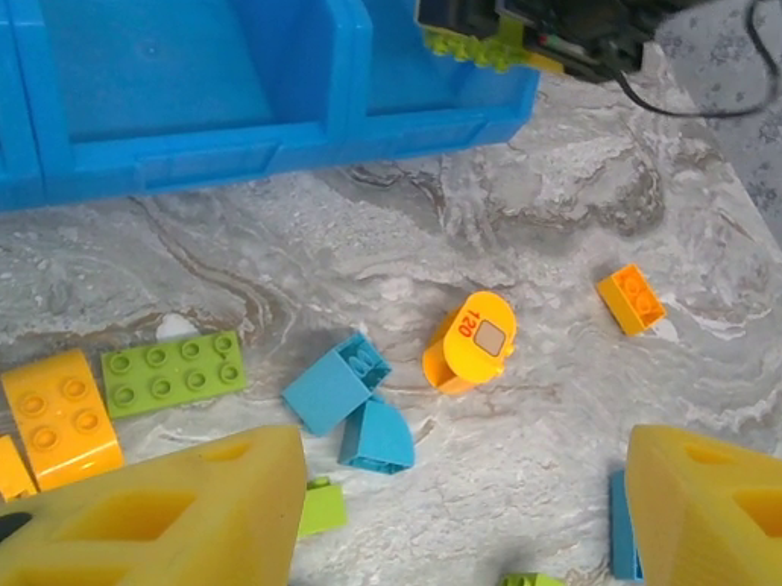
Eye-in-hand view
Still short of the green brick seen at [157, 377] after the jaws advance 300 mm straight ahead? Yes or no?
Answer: No
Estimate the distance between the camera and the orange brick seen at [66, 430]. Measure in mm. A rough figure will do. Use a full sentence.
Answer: Looking through the camera, the orange brick seen at [66, 430] is about 256 mm away.
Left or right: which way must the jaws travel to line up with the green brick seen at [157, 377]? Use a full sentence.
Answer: To reach the green brick seen at [157, 377], the hand has to go left.
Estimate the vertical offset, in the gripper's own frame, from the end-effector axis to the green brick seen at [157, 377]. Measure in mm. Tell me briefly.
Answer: The gripper should go 117 mm down.
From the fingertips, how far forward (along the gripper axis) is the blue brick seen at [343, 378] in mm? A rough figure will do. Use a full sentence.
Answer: Moving straight along its axis, the tool tip reaches the level of the blue brick seen at [343, 378] after 176 mm.
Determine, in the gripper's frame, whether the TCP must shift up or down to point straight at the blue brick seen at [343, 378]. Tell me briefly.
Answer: Go down.
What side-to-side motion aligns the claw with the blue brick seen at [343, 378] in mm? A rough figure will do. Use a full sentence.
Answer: Seen from the wrist camera, the blue brick seen at [343, 378] is offset from the fingertips by 62 mm to the left.
